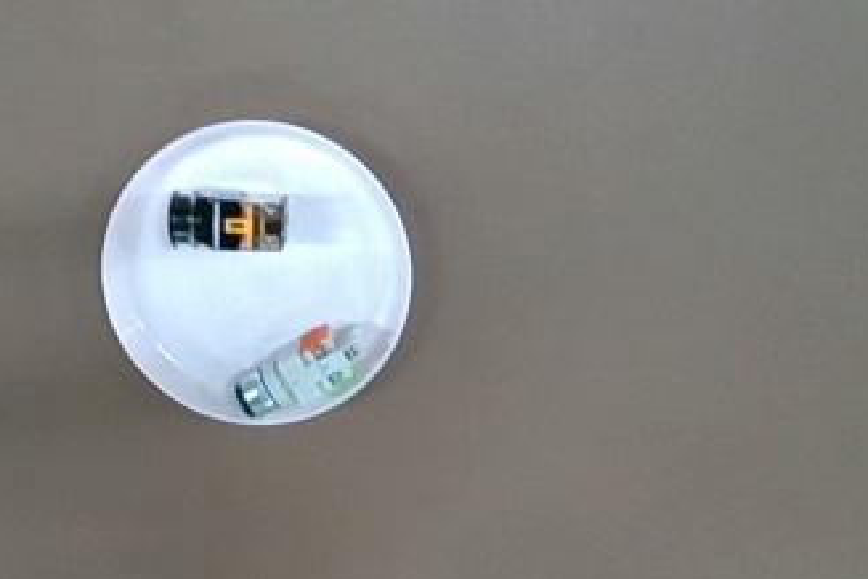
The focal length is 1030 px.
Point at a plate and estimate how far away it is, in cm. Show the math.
Position in the image: (200, 314)
Opposite edges: (102, 272), (410, 272)
Apparent size = 410 - 102 = 308 px
Real size ≈ 18.4 cm
Depth = focal length * real size / apparent size = 1030 * 18.4 / 308 = 61.5 cm
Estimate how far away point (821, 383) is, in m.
0.626
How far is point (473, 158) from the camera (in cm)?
60.7
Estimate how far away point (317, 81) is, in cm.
60.1
